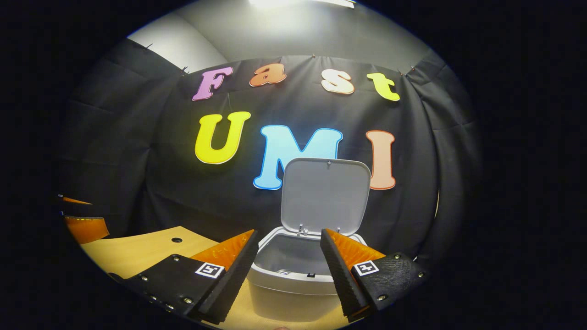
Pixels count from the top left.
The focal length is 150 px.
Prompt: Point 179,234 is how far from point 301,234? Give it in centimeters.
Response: 63.7 centimeters.

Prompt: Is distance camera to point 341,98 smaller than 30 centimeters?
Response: No.

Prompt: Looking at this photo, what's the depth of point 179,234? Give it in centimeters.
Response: 48.9 centimeters.

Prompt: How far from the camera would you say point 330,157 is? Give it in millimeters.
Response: 560 millimeters.

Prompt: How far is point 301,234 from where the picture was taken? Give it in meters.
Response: 0.307 meters.

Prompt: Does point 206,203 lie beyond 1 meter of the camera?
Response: No.

